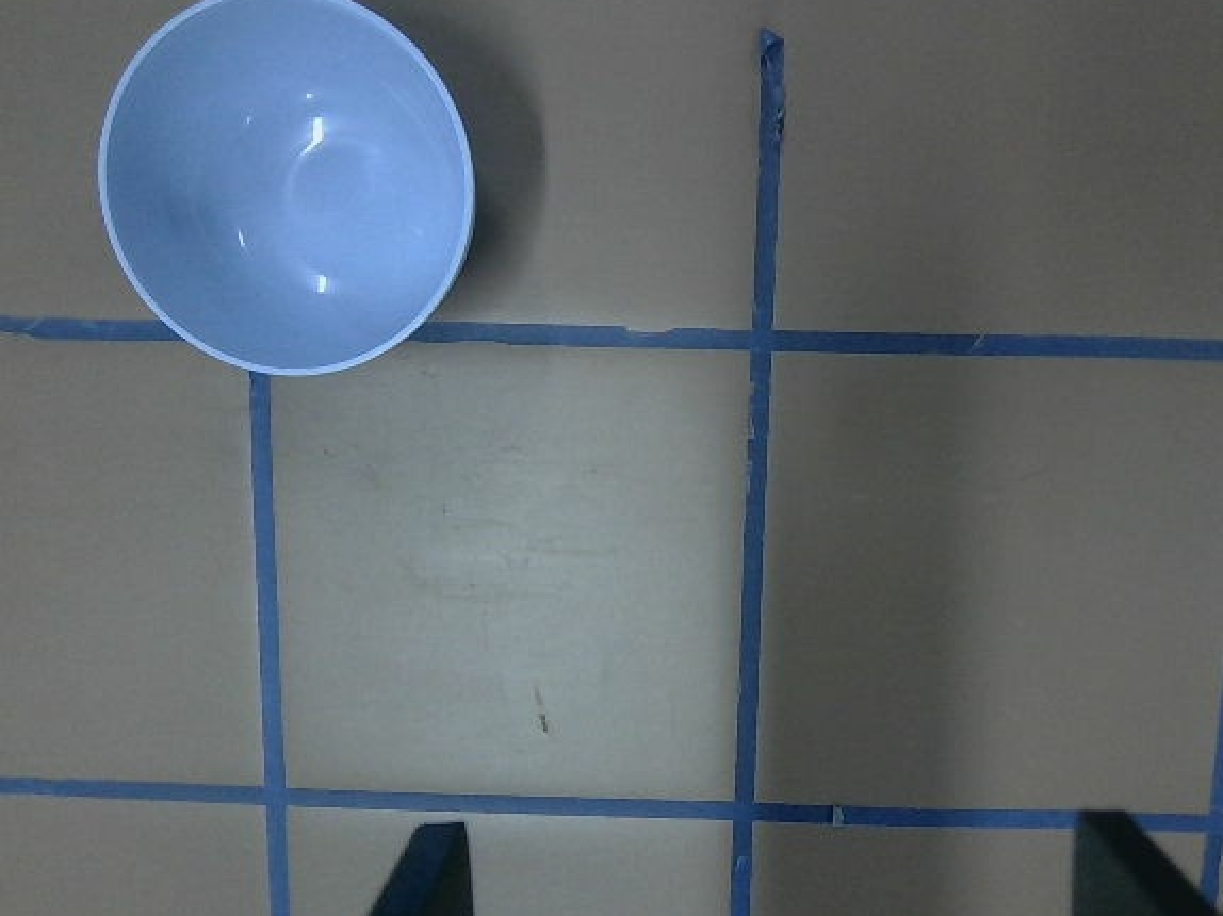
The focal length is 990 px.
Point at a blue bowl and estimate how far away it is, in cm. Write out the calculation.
Location: (286, 167)
Opposite edges: (122, 262), (450, 98)
Apparent span = sqrt((450 - 122)^2 + (262 - 98)^2) = 367 px
Real span ≈ 15.0 cm
Depth = focal length * real span / apparent span = 990 * 15.0 / 367 = 40.5 cm
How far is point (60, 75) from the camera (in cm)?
45.5
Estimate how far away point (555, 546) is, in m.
0.487
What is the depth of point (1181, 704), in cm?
49.3
